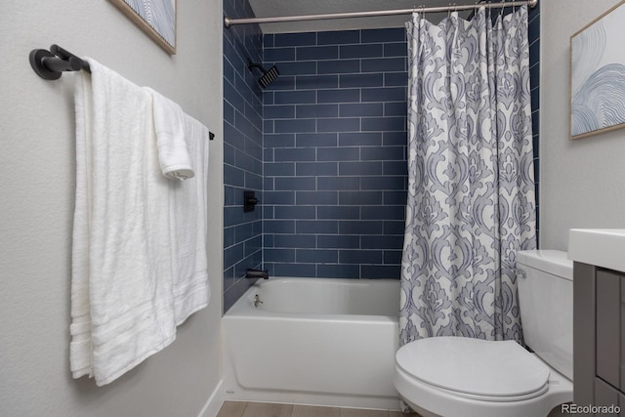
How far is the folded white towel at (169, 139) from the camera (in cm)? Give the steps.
Edges: (163, 95), (178, 179)
Real size: about 25.1 cm
Size in pixels = sqrt((178 - 163)^2 + (179 - 95)^2) = 85 px
Focal length: about 310 px
Distance = focal length * real size / size in pixels = 310 * 25.1 / 85 = 91.5 cm
